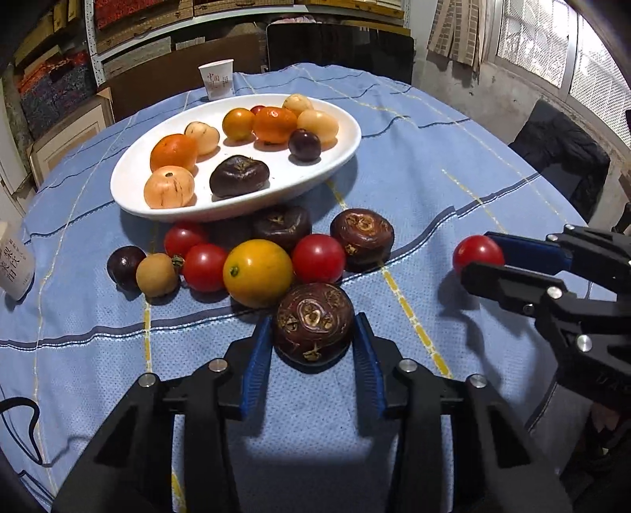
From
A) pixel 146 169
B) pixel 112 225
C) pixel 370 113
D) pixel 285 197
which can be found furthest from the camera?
pixel 370 113

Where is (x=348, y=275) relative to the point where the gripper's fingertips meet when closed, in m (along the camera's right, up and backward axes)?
(0.023, 0.025, -0.021)

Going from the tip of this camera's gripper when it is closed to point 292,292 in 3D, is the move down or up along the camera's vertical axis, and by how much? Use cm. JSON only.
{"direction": "up", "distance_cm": 1.9}

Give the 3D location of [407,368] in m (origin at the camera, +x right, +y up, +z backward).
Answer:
(0.033, -0.038, -0.075)

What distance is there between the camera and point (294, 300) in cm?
11.5

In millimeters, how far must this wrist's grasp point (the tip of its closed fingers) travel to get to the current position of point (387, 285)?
54

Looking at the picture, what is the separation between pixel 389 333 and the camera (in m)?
0.127

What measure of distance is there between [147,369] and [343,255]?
0.135 meters

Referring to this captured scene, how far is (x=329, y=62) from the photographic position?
1.031m

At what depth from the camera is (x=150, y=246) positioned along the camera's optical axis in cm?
16.3

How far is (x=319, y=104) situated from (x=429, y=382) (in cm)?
30.4

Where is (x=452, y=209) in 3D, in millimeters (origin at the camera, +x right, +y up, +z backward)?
(116, 42, -173)

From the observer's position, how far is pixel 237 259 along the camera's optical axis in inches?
4.52

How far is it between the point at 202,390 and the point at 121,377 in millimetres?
97

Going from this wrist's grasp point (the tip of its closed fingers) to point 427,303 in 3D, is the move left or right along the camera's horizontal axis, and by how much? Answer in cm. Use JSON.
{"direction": "right", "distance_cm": 7.2}

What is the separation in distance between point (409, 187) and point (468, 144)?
0.639 feet

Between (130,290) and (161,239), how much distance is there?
0.052m

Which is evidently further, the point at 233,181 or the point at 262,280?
the point at 233,181

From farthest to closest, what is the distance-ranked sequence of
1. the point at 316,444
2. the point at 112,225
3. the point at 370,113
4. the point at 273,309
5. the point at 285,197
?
the point at 370,113, the point at 112,225, the point at 285,197, the point at 273,309, the point at 316,444

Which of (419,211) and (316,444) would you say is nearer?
(316,444)

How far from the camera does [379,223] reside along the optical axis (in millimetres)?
151

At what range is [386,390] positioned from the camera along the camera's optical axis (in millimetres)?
69

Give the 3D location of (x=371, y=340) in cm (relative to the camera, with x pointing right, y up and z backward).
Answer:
(2.5, -3.3, -9.5)

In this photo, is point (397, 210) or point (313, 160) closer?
point (397, 210)

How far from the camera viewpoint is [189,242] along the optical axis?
138 millimetres

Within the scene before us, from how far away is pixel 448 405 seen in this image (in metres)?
0.061

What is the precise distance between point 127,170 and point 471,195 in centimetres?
35.7
